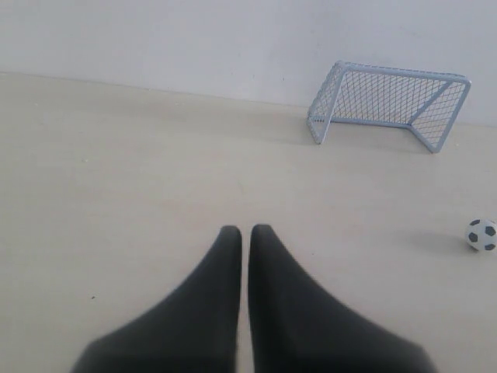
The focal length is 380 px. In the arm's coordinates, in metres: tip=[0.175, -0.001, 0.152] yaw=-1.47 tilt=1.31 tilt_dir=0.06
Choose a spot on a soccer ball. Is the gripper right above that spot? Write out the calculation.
Soccer ball: at (482, 231)
Where the gripper would land: below the image
Offset right in the image ≈ 0.271 m
Offset up in the image ≈ 0.211 m
Image right, in the arm's axes = (cos(yaw), sin(yaw)) = (cos(-1.47), sin(-1.47)) = (0.101, -0.995)
Image up, in the arm's axes = (-sin(yaw), cos(yaw)) = (0.995, 0.101)
Move = offset right × image right + offset up × image up = 0.271 × (0.101, -0.995) + 0.211 × (0.995, 0.101) = (0.237, -0.248) m
New position = tip + move = (0.175, -0.001) + (0.237, -0.248) = (0.412, -0.249) m
Distance to move = √(0.237² + (-0.248)²) = 0.343 m
Lined up (within 0.02 m)? 0.343 ≥ 0.02, so no
